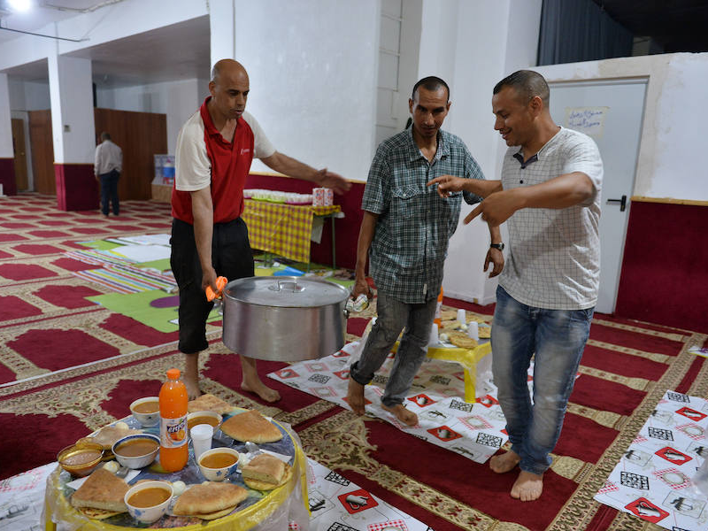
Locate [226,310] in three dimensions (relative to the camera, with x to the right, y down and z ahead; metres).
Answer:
(-0.40, 0.14, 1.60)

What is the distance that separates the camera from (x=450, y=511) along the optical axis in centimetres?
192

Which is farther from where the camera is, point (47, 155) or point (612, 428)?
point (47, 155)

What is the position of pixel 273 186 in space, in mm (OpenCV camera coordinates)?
(-1080, -1065, 6880)

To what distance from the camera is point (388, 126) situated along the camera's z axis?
566cm

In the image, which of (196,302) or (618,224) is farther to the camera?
(618,224)

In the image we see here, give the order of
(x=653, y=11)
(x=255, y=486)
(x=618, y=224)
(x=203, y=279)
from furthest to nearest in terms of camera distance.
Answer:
(x=653, y=11), (x=618, y=224), (x=203, y=279), (x=255, y=486)

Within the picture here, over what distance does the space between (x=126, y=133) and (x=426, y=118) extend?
12714mm

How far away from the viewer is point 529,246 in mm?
1839

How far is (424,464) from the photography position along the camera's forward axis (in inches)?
87.8

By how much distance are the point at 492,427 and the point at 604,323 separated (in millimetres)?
2405

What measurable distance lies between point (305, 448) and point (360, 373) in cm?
45

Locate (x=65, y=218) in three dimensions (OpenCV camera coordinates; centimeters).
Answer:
(-555, -91, 969)

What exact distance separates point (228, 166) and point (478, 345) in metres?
1.64

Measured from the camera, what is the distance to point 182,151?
2137 mm

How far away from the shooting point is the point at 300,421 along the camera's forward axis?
99.4 inches

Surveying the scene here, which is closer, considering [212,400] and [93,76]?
[212,400]

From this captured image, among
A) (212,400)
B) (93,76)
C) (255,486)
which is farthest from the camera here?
(93,76)

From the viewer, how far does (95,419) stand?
8.04 feet

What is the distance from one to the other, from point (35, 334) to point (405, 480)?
290cm

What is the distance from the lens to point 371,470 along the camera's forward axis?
7.07ft

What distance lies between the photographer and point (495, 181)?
197 cm

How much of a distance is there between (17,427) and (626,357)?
3702 millimetres
